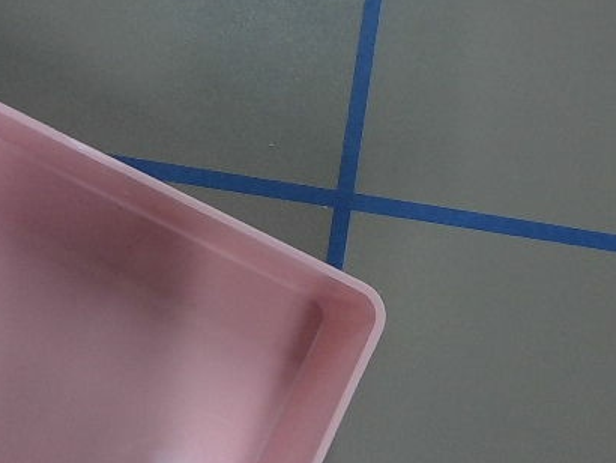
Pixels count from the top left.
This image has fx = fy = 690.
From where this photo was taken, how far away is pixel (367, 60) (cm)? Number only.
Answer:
41.0
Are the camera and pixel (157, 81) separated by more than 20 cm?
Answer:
yes
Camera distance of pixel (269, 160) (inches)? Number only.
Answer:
15.7
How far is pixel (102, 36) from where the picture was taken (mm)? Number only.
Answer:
395
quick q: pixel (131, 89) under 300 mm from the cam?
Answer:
no
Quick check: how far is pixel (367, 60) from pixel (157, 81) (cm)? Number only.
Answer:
12.4
